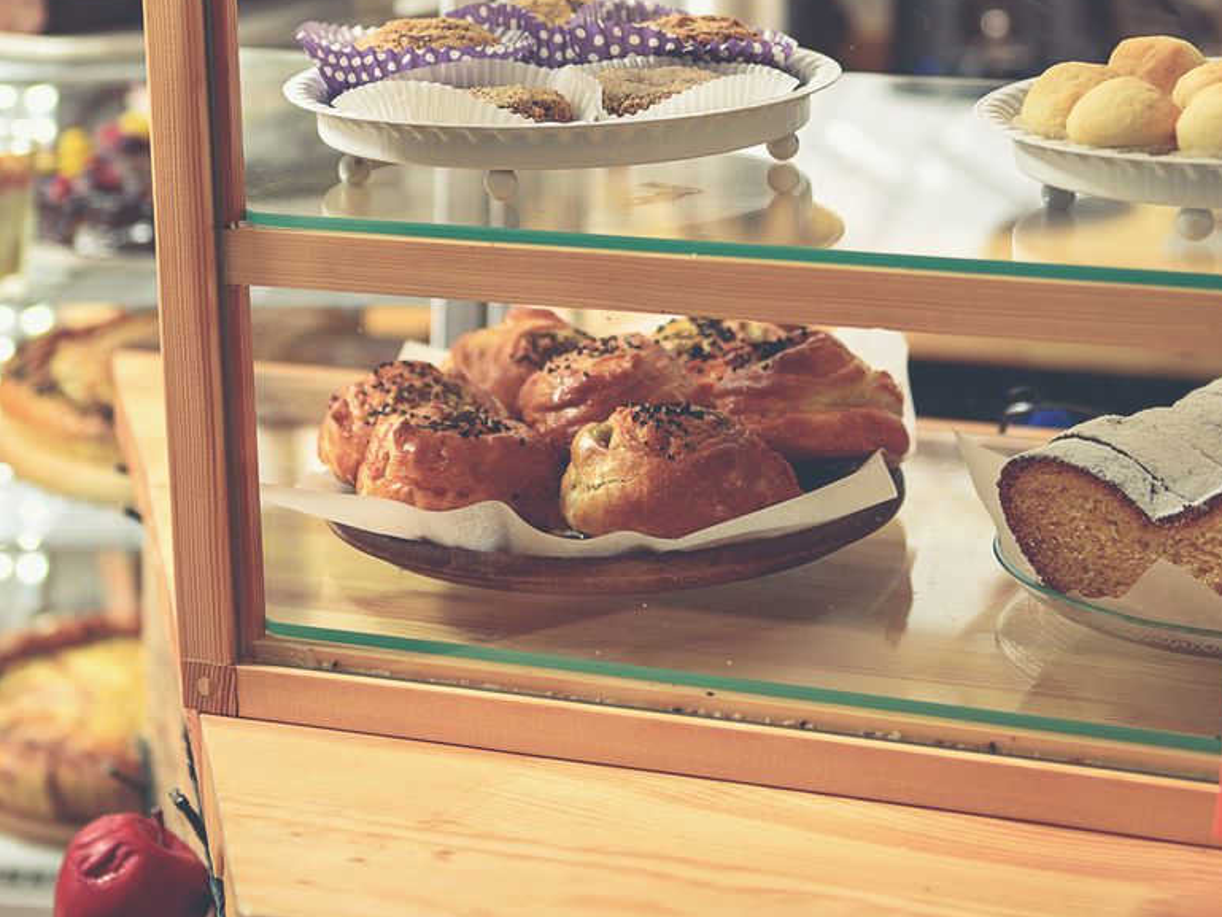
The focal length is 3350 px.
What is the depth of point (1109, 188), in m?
1.619
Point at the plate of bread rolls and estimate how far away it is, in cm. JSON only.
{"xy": [612, 452], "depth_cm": 175.2}
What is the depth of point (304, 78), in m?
1.757
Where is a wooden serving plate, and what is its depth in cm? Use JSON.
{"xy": [625, 569], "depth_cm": 173.7}
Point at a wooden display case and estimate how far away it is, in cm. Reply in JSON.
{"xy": [938, 584], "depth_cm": 174.8}
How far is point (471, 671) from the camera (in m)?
1.707
